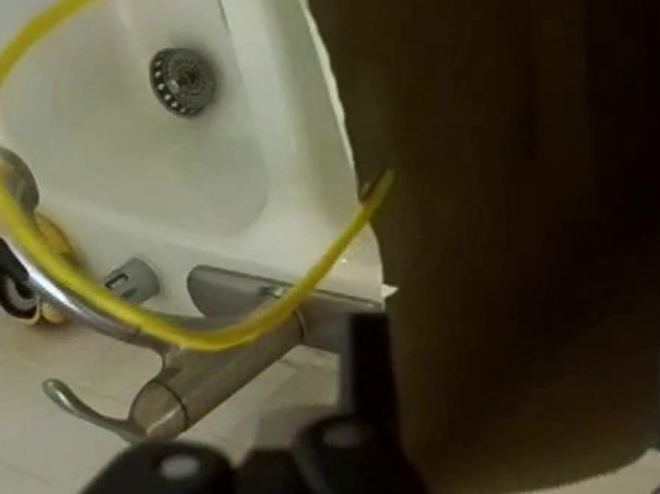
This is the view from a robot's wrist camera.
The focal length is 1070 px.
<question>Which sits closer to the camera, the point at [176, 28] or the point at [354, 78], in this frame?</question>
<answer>the point at [354, 78]</answer>
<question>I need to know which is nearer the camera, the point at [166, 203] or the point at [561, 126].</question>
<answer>the point at [561, 126]</answer>
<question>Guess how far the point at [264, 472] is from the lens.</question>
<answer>roughly 12.6 centimetres</answer>
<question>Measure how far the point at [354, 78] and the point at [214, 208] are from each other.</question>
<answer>roughly 77.9 centimetres</answer>
